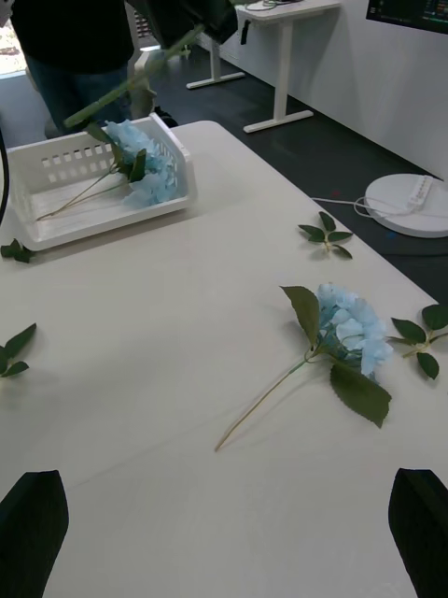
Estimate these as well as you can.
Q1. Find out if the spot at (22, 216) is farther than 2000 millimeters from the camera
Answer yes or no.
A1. No

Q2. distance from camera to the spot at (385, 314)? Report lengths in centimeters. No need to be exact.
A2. 60 centimeters

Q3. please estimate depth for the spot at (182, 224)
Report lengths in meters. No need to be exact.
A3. 0.79 meters

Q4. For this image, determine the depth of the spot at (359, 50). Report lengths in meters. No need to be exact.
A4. 2.24 meters

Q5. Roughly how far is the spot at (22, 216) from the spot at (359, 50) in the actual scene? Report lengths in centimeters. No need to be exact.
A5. 241 centimeters

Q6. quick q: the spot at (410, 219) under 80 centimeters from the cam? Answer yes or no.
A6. No

